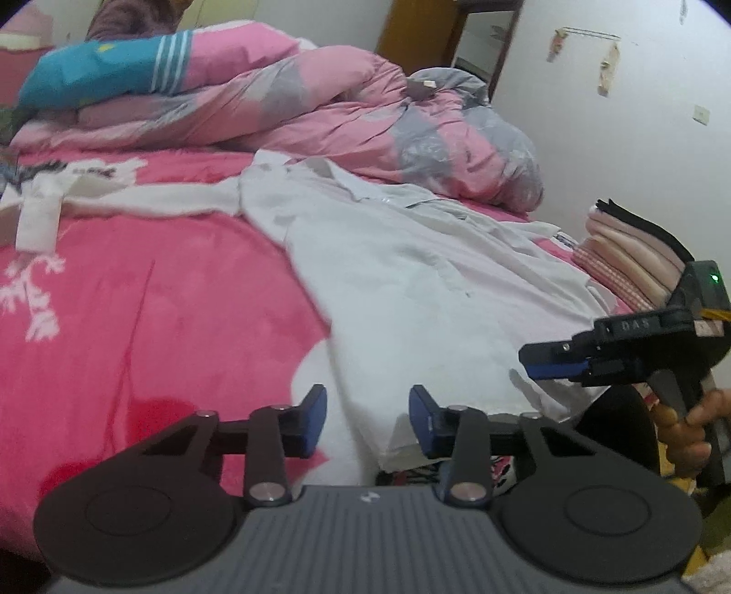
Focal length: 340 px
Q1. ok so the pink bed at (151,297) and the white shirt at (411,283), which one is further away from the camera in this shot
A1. the white shirt

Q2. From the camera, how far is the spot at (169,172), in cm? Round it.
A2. ~45cm

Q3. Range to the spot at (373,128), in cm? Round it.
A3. ~74cm

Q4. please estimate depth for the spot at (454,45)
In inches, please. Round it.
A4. ~90in

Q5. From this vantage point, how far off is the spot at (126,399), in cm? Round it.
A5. ~14cm

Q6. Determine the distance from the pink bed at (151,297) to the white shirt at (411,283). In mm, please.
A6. ~217mm

